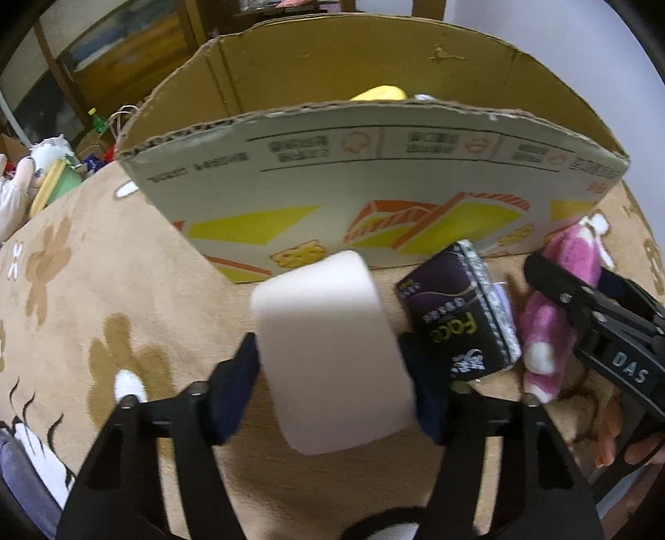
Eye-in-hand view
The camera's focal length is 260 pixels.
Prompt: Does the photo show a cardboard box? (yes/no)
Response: Yes.

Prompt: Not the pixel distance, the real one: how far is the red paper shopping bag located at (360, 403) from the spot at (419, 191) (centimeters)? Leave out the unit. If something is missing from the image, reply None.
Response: None

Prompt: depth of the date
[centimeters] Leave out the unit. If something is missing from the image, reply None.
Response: None

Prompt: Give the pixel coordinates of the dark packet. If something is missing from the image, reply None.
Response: (461, 319)

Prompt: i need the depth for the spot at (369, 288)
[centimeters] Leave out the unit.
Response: 9.2

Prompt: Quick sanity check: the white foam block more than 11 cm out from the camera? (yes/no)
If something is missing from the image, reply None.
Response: No.

